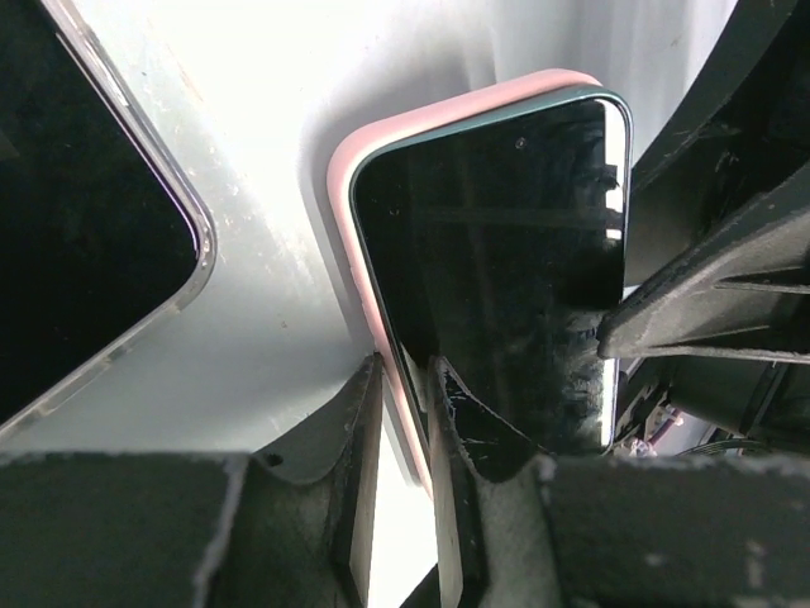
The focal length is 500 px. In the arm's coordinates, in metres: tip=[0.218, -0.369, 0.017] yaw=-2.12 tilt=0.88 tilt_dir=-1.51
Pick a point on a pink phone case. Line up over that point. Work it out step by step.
Pink phone case: at (367, 139)
Where the gripper would land: (403, 366)
Offset right in the image ~ -0.012 m
Offset up in the image ~ 0.066 m
Image right, in the arm's axes = (cos(yaw), sin(yaw)) = (cos(-2.12), sin(-2.12)) = (-0.522, -0.853)
Image up, in the arm's axes = (-sin(yaw), cos(yaw)) = (0.853, -0.522)
Move = offset right * image right + offset up * image up = -0.012 * (-0.522, -0.853) + 0.066 * (0.853, -0.522) = (0.063, -0.024) m
New position = tip + move = (0.218, -0.369) + (0.063, -0.024) = (0.281, -0.393) m
Distance to move = sqrt(0.063**2 + (-0.024)**2) = 0.067 m
Already lined up (within 0.02 m)? 0.067 >= 0.02, so no
